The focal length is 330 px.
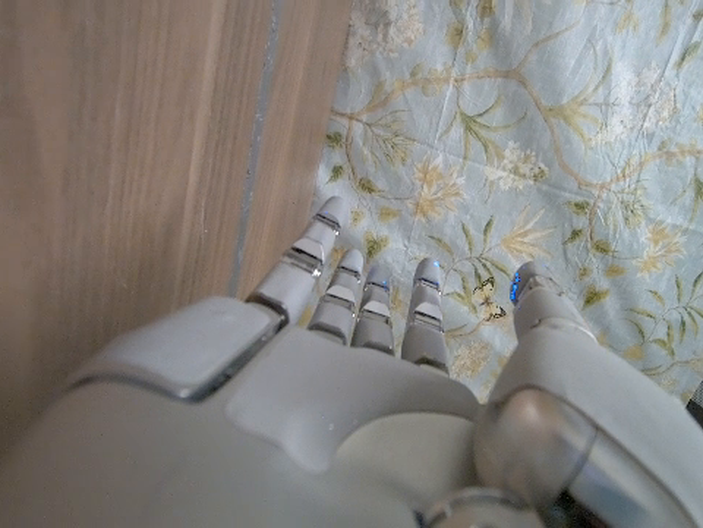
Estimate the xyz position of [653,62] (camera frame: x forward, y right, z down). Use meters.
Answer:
(0.447, 0.468, -0.290)

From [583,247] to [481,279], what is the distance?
0.19 metres

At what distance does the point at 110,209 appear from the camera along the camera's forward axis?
17.0 centimetres

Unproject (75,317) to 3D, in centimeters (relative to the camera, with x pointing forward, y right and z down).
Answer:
(16.7, -12.1, 2.3)

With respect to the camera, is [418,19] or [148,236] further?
[418,19]

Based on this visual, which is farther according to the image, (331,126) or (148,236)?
(331,126)

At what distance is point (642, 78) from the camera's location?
453 mm

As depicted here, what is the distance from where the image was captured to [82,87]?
0.14 metres

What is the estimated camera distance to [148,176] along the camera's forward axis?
7.42 inches

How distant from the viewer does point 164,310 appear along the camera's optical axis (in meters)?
0.23

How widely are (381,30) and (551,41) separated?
25.2 cm

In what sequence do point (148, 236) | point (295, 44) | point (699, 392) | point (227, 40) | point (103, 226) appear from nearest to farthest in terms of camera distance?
1. point (103, 226)
2. point (148, 236)
3. point (227, 40)
4. point (295, 44)
5. point (699, 392)

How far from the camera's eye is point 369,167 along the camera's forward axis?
1.800ft

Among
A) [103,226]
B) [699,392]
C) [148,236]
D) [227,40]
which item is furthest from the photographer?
[699,392]

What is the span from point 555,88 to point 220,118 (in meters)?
0.49

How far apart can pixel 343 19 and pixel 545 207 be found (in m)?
0.42

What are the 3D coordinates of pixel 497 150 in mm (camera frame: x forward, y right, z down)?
(517, 245, -175)

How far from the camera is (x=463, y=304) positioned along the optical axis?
1.954 feet

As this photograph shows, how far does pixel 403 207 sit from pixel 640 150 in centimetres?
40.7

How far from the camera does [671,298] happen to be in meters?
0.54

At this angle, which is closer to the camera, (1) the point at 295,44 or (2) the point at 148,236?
(2) the point at 148,236

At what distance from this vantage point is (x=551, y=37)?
448mm

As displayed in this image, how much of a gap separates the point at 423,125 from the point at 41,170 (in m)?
0.48
